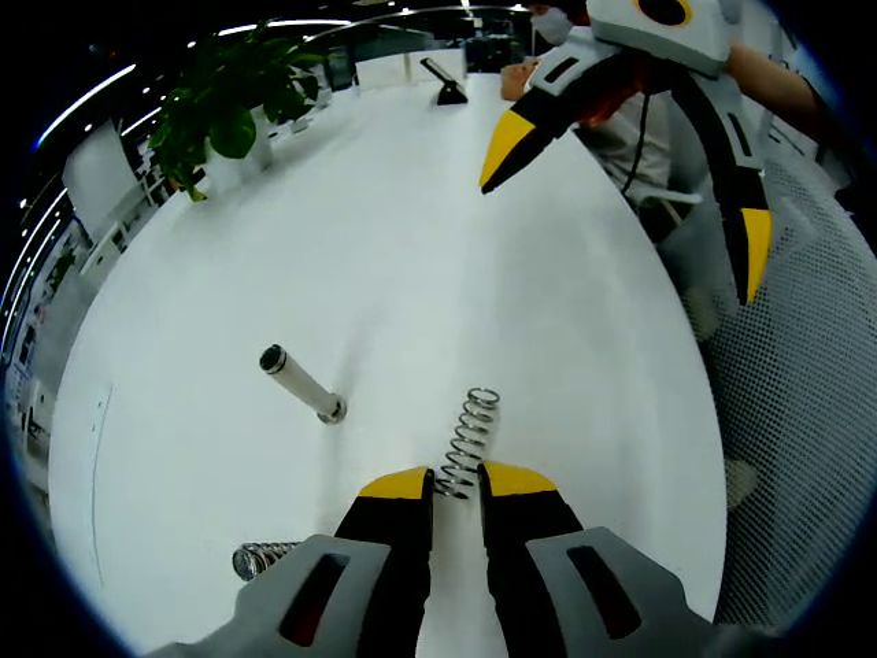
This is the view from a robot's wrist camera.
### Before the grasp: does the small steel spring seen at [466, 436] fit within a 0.0071 m grip aperture? Format: JSON
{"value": false}

### Please report the distance between the lens and the small steel spring seen at [466, 436]. (Unit: meters) Format: JSON
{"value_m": 0.133}

